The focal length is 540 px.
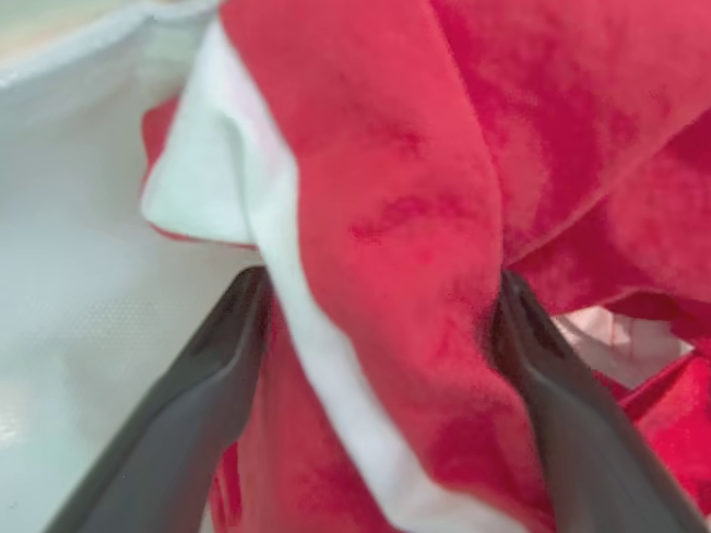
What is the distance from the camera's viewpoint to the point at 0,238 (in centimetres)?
10.3

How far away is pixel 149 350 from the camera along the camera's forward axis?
0.135 m

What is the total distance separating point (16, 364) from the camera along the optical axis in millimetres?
120

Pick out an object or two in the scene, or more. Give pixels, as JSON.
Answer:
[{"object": "red clothing", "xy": [647, 97]}]

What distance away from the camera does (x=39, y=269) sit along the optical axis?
0.373ft

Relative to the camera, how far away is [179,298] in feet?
0.447

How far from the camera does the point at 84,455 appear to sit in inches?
5.23
